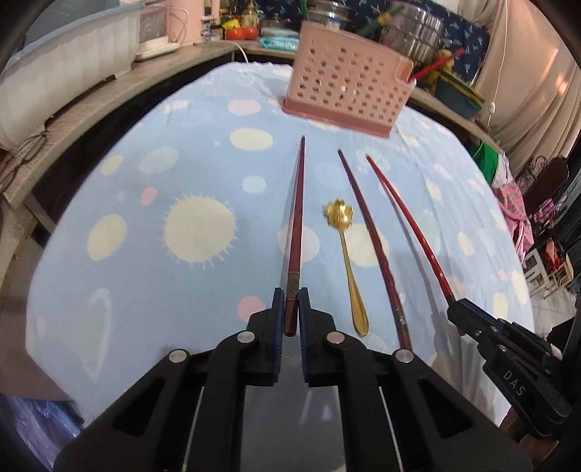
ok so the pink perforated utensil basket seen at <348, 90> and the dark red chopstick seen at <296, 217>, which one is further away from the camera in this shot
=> Farther: the pink perforated utensil basket
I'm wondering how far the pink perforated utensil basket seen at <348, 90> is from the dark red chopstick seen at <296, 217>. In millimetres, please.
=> About 215 millimetres apart.
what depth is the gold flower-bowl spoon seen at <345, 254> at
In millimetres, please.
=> It's roughly 183 millimetres from the lens.
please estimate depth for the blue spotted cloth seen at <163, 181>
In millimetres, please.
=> Somewhere near 191 millimetres.
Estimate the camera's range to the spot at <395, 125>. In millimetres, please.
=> It's about 369 millimetres away.
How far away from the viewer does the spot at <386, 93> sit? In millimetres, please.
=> Estimated at 259 millimetres.
